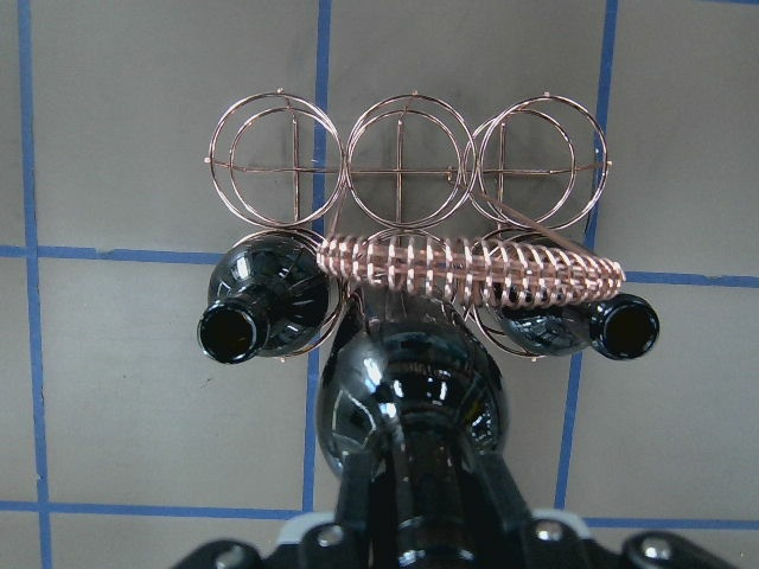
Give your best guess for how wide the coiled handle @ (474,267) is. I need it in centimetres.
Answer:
To fit around the coiled handle @ (474,267), the fingers should spread 1.9 centimetres.
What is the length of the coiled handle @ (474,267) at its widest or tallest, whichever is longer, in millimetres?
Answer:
Judging from the image, the coiled handle @ (474,267) is about 93 millimetres long.
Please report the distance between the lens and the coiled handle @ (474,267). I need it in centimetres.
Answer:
The camera sees the coiled handle @ (474,267) at a depth of 15.5 centimetres.
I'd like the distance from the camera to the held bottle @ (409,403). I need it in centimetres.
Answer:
The held bottle @ (409,403) lies at roughly 17.4 centimetres from the camera.
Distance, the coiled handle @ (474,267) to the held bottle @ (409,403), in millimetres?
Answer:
As the crow flies, the coiled handle @ (474,267) to the held bottle @ (409,403) is 50 millimetres.
